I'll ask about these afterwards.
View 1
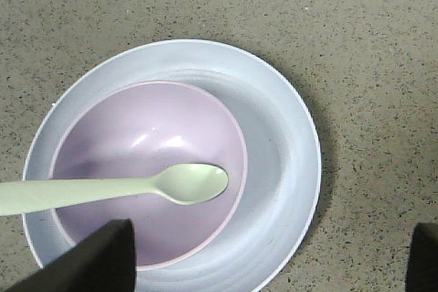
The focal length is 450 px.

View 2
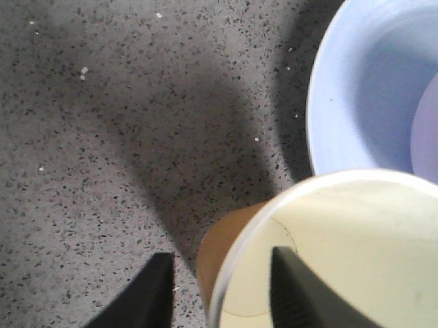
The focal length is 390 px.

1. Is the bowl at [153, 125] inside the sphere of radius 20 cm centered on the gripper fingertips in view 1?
No
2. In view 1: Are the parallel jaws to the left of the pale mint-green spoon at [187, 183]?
No
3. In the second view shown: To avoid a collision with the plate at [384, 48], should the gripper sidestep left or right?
Left
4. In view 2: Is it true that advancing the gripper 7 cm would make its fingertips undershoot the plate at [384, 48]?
Yes
